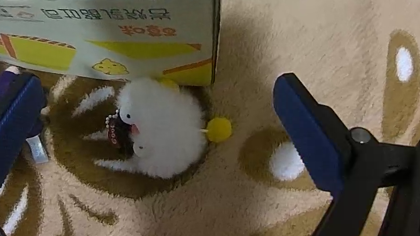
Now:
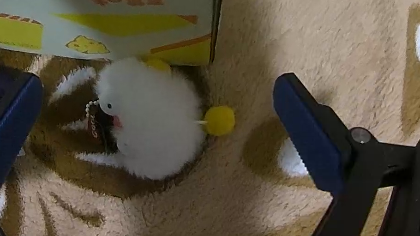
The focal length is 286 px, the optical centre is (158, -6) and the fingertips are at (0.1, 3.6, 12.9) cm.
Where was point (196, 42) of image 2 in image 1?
[199, 65]
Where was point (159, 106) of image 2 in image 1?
[169, 115]
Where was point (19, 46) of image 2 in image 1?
[48, 67]
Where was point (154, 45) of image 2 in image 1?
[166, 67]
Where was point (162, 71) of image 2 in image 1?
[172, 89]
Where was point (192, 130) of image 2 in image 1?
[197, 137]
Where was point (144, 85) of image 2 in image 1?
[157, 100]
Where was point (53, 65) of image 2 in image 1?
[76, 84]
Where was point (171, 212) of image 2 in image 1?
[177, 208]
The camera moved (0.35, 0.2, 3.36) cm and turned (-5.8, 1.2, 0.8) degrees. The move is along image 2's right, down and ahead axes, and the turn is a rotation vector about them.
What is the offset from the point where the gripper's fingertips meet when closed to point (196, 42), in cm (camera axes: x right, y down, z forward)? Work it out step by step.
Match in image 1: (199, 65)
Lens distortion: small
Corrected for the turn = (199, 65) rotated by (5.8, -1.2, -0.8) degrees = (193, 34)
Shift in y = 34 - 42 = -8 px, too small to triangulate
Estimated depth: about 12.2 cm
Right of the camera = (x - centre x) * depth / focal length = (196 - 158) * 12.2 / 286 = 1.6 cm
Down from the camera = (y - centre y) * depth / focal length = (42 - (-6)) * 12.2 / 286 = 2.0 cm
From the fingertips = (right, down, depth) - fingertips = (1.6, 2.0, 12.2) - (0.1, 3.6, 12.9) = (1.5, -1.6, -0.7) cm
Between the fingers? maybe
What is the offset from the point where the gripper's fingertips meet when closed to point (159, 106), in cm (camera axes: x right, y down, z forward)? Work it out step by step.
Match in image 1: (169, 115)
Lens distortion: too large to triangulate
Estimated depth: about 12.1 cm
Right of the camera: about 0.0 cm
Down from the camera: about 5.0 cm
From the fingertips = (right, down, depth) - fingertips = (0.0, 5.0, 12.1) - (0.1, 3.6, 12.9) = (-0.1, 1.4, -0.8) cm
Between the fingers? maybe
